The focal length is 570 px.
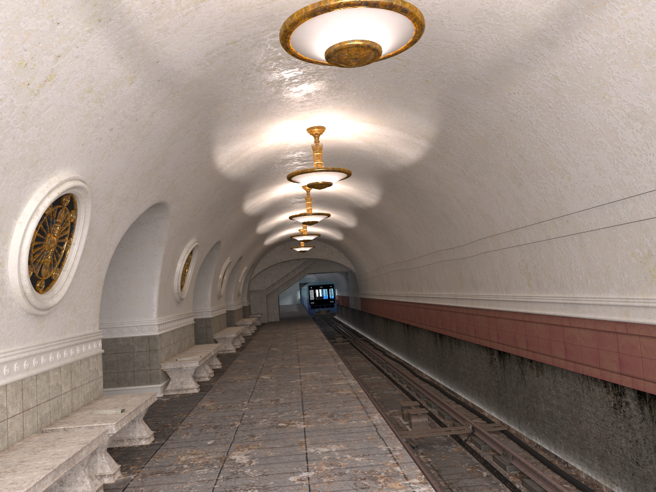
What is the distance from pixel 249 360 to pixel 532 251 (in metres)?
7.37

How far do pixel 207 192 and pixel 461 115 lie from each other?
4.49 meters

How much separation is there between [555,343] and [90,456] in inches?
225

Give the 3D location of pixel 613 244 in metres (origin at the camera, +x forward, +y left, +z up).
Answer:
(5.85, -2.94, 0.02)

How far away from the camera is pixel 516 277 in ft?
28.1

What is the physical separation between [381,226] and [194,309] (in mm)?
5579

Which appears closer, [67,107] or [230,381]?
[67,107]

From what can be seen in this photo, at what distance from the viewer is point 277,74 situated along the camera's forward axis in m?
6.36

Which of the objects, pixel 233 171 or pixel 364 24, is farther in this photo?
pixel 233 171

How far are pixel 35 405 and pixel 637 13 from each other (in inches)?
216

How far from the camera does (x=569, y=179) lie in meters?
6.15

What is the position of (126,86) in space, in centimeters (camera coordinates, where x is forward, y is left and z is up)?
(470, 167, 132)

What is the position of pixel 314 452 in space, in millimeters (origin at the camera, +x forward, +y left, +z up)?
(5322, 129, -1935)

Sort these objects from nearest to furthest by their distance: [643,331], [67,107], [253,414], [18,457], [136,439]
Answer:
1. [18,457]
2. [67,107]
3. [643,331]
4. [136,439]
5. [253,414]

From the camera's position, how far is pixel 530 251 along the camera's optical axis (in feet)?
25.7

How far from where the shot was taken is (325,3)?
11.4ft

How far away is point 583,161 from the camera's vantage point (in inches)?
225

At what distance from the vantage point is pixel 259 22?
5034 mm

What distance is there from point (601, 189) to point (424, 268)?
854 cm

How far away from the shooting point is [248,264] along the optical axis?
922 inches

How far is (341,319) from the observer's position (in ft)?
140

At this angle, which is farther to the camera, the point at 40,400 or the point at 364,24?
the point at 40,400

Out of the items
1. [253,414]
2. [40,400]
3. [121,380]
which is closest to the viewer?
[40,400]
